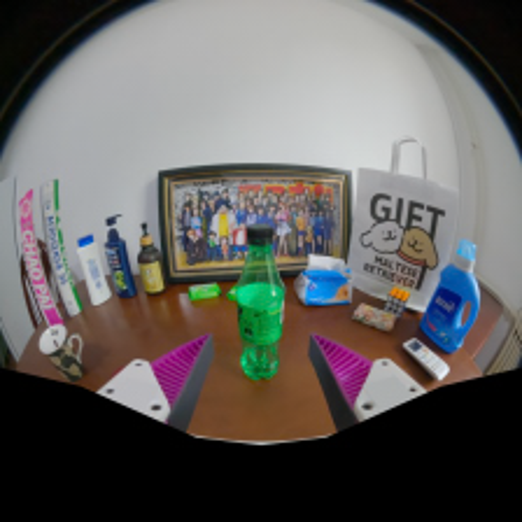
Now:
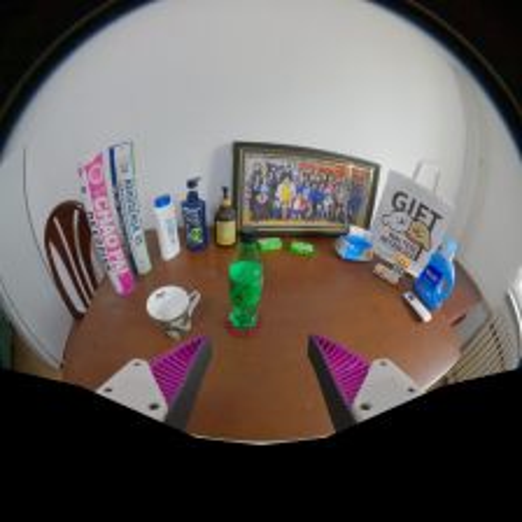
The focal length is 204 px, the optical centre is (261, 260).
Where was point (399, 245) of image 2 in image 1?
[392, 272]
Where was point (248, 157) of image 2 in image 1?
[176, 187]
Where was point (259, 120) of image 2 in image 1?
[190, 144]
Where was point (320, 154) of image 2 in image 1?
[265, 170]
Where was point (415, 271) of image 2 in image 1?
[420, 304]
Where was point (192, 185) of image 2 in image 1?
[110, 222]
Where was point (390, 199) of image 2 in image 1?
[367, 208]
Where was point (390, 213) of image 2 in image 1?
[371, 228]
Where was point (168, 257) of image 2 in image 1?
[97, 302]
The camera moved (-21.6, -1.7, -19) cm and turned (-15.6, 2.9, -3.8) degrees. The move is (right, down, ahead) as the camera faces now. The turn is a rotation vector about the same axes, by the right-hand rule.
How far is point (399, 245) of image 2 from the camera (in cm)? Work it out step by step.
Same point in image 1: (392, 272)
Lens distortion: too large to triangulate
Estimated depth ≈ 67.1 cm
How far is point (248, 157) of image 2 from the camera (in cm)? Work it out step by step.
Same point in image 1: (176, 187)
Lens distortion: too large to triangulate
Estimated depth ≈ 64.1 cm
